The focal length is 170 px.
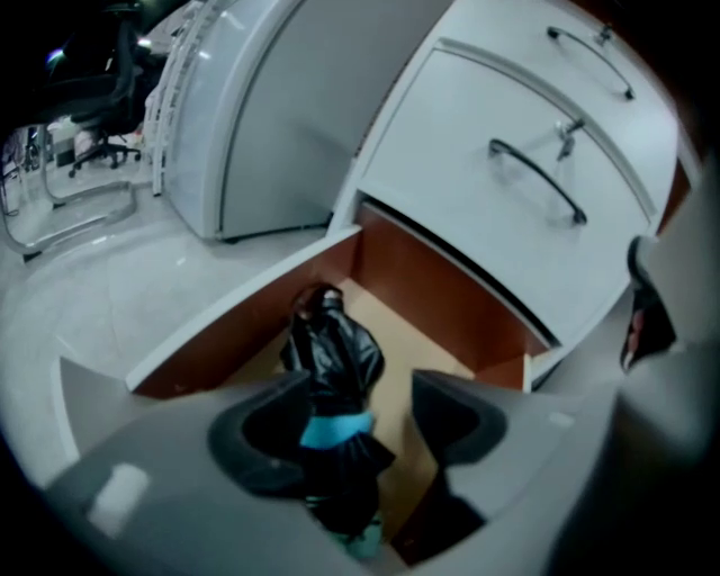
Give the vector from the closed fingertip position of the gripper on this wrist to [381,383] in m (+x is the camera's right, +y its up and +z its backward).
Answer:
(0.018, -0.065, -0.086)

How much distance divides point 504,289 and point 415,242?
0.117 metres

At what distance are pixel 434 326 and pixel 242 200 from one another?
49.1 cm

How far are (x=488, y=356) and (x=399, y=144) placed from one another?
28.5 cm

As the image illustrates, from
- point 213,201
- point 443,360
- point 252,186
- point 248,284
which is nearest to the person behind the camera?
point 248,284

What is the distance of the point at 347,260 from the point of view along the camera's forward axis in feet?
0.746

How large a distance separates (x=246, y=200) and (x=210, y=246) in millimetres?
153

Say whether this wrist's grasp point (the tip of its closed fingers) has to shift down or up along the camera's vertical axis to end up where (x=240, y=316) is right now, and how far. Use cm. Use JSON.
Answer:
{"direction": "up", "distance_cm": 3.1}

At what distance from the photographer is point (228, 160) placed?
246 mm

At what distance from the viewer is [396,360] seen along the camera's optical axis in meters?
0.220

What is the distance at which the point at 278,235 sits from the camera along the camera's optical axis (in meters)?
0.511

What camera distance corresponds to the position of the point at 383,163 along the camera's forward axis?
0.146 meters

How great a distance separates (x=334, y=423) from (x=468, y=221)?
0.722 feet

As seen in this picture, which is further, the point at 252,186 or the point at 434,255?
the point at 252,186

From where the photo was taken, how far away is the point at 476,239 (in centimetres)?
13.7

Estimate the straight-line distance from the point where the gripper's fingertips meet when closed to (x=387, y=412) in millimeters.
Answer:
118

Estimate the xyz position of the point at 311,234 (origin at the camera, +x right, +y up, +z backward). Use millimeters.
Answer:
(-192, 209, -617)

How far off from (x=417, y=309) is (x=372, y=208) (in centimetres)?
14.8

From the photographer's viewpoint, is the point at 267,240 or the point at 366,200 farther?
the point at 267,240

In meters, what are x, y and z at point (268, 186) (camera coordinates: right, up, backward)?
(-0.244, 0.271, -0.373)

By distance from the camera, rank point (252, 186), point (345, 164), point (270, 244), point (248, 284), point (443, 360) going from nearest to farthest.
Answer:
1. point (248, 284)
2. point (443, 360)
3. point (252, 186)
4. point (270, 244)
5. point (345, 164)

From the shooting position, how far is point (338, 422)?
0.128m

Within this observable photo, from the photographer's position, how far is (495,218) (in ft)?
0.403

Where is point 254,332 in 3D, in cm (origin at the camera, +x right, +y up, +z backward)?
(-10.7, -4.3, -15.1)

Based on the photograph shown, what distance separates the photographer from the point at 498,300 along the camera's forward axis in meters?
0.154

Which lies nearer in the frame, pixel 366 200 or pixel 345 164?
pixel 366 200

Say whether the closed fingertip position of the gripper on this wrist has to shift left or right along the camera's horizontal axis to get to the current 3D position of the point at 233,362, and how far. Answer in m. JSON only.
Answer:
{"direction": "left", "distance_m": 0.143}
